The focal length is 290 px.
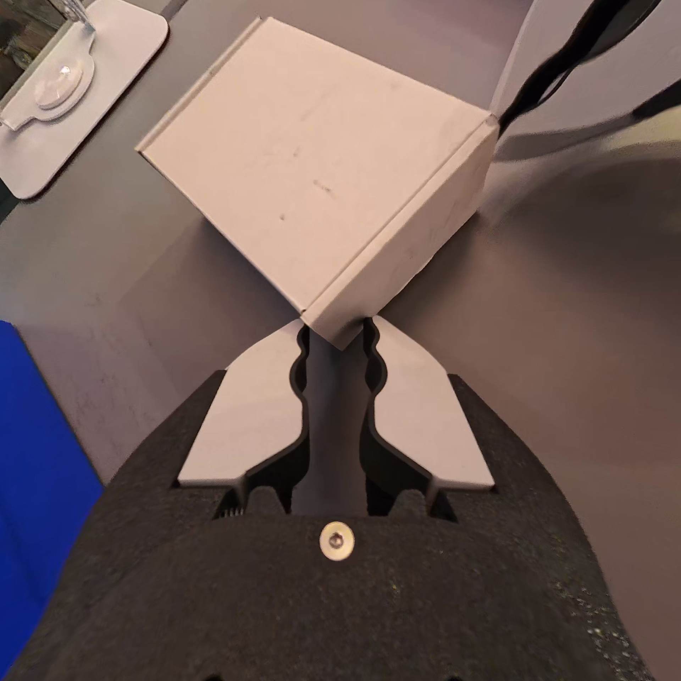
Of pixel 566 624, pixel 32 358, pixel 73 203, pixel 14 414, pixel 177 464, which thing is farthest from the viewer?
pixel 73 203

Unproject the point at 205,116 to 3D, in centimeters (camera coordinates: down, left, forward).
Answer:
(-11.7, 7.0, 14.9)

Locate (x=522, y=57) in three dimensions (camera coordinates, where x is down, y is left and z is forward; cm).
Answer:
(-11.0, -7.1, 11.1)

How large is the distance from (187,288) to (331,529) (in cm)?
19.7

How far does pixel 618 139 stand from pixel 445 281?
11.1 cm

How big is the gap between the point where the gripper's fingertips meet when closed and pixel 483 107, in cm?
15.9

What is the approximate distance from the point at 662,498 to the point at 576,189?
143mm

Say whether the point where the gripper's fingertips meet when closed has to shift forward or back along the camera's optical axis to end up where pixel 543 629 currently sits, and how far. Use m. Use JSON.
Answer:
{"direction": "back", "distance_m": 0.103}

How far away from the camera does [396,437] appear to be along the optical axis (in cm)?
7.2

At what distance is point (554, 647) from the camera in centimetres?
3.9

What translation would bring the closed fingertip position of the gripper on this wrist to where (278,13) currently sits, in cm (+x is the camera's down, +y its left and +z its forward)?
(-26.6, 5.0, 9.6)

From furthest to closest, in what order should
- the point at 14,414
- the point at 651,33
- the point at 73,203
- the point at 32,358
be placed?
the point at 73,203
the point at 32,358
the point at 14,414
the point at 651,33

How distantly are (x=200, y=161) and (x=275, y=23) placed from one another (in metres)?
0.088

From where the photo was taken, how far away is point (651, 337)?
0.408ft

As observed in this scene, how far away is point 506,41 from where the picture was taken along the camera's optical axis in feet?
0.575

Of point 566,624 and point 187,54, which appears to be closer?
point 566,624

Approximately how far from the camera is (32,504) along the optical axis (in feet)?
0.468

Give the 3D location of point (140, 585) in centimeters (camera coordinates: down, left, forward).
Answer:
(3.8, 3.1, 4.4)

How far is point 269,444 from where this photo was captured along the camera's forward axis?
0.070 m

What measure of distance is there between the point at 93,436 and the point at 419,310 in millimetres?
229

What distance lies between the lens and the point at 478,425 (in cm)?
7.6

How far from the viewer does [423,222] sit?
0.386 feet

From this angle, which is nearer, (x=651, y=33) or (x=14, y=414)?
(x=651, y=33)

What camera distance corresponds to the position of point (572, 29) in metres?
0.098

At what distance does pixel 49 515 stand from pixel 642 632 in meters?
0.262

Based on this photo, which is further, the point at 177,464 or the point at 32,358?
the point at 32,358

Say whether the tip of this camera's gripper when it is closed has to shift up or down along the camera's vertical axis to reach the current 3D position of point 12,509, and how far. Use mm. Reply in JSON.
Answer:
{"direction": "down", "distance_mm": 88}
